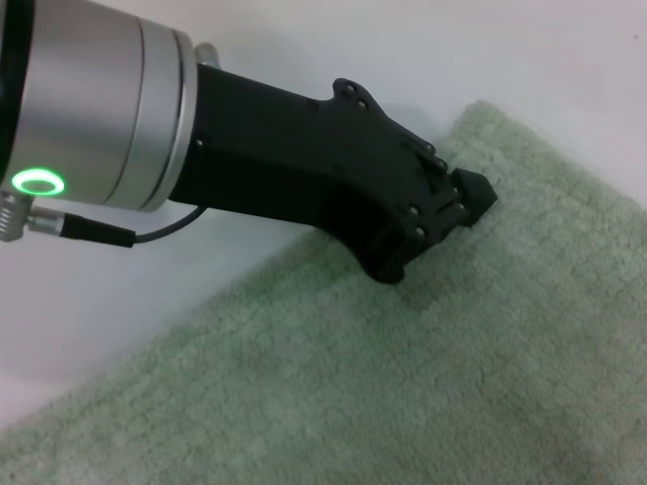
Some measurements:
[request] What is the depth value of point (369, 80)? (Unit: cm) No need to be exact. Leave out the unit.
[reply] 33
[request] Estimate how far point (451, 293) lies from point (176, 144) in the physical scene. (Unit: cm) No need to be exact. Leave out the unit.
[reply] 13
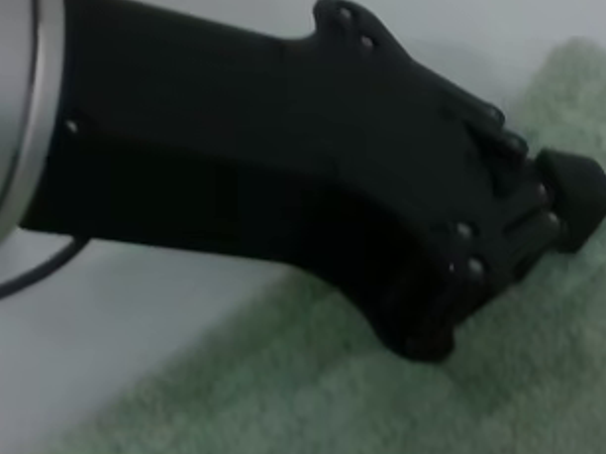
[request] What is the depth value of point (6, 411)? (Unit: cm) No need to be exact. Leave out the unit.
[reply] 29
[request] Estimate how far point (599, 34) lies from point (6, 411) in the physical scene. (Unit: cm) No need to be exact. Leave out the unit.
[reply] 18
